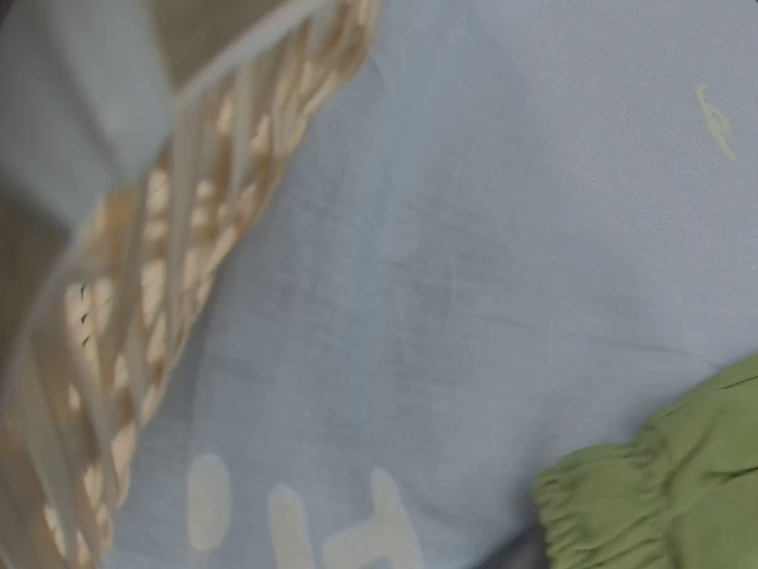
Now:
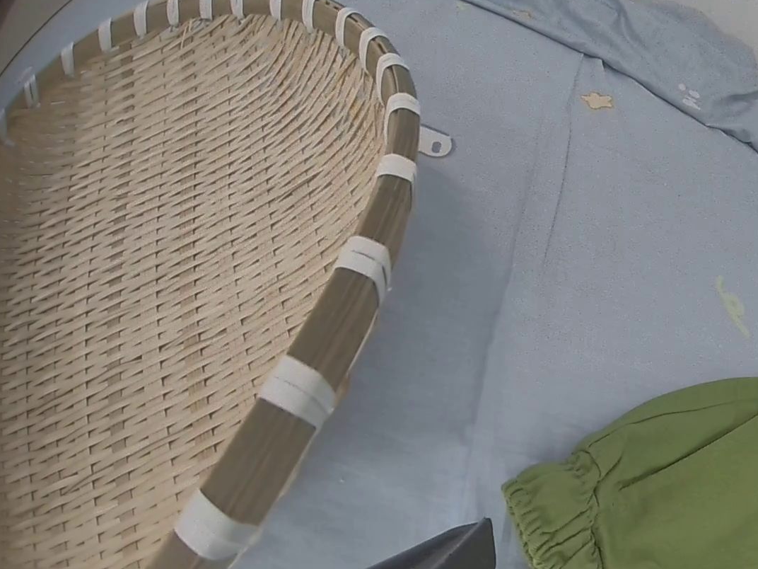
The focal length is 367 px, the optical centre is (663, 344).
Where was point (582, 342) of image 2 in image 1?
[496, 104]
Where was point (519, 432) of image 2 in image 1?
[370, 202]
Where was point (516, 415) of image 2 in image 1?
[371, 179]
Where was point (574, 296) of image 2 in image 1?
[496, 54]
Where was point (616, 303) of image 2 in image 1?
[556, 74]
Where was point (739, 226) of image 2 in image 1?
[733, 55]
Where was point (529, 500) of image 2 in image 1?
moved
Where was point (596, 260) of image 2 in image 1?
[537, 26]
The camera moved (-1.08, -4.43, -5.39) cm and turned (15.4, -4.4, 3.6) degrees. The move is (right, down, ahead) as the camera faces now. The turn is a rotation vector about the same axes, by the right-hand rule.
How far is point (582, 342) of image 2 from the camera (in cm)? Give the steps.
In image 1: (496, 104)
Lens distortion: too large to triangulate
Depth: about 17.6 cm
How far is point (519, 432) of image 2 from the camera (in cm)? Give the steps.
In image 1: (370, 202)
Lens distortion: too large to triangulate
Depth: about 13.8 cm
